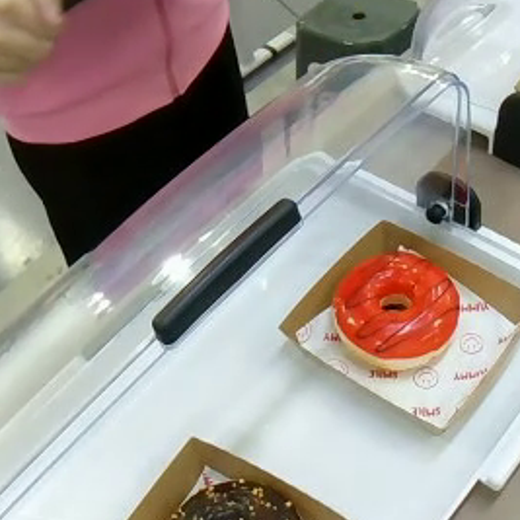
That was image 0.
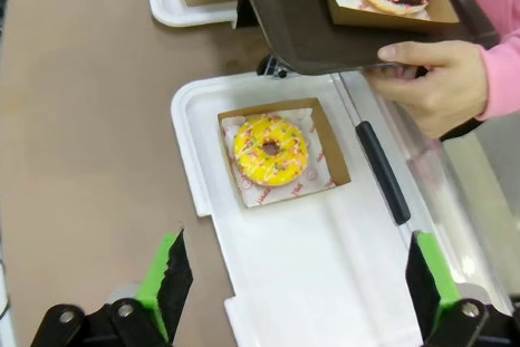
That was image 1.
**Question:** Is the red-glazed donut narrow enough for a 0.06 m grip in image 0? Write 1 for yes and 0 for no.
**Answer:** 0

